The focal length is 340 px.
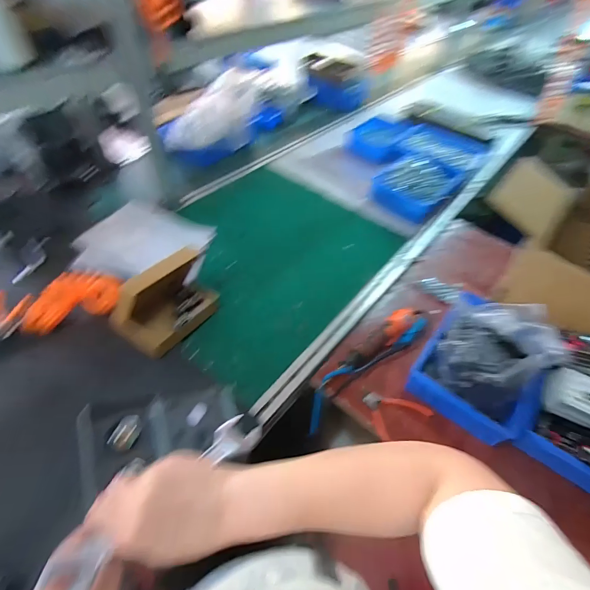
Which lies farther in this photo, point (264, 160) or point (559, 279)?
point (264, 160)

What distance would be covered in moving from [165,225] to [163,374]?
0.471 metres

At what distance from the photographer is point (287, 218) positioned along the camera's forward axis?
113.3 centimetres

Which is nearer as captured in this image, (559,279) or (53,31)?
(53,31)

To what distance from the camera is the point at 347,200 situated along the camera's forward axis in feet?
3.792

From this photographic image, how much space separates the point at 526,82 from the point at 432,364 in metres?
2.040

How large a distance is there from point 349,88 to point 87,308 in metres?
1.480

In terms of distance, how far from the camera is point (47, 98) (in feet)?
3.224

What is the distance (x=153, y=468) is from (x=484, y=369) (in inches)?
22.00

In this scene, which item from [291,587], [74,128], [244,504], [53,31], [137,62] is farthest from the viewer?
[74,128]

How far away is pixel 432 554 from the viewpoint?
24.3 cm

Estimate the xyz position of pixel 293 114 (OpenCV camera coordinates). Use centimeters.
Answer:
(-0.8, -78.6, 146.6)

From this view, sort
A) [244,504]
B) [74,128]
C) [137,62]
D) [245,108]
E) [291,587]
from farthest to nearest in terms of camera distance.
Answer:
1. [245,108]
2. [74,128]
3. [137,62]
4. [291,587]
5. [244,504]

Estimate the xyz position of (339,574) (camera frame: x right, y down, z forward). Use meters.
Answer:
(0.049, 0.308, 0.370)

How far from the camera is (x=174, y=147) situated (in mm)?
1049

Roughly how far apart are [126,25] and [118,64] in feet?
0.251

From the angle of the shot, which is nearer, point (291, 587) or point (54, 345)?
point (291, 587)

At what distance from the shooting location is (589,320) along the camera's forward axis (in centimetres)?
73.2

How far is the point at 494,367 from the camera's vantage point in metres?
0.594

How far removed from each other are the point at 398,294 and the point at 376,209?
34.2 centimetres

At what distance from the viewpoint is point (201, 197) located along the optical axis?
40.42 inches

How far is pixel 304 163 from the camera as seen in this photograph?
4.193ft

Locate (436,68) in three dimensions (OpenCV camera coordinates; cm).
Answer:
(88.4, -141.0, 209.6)
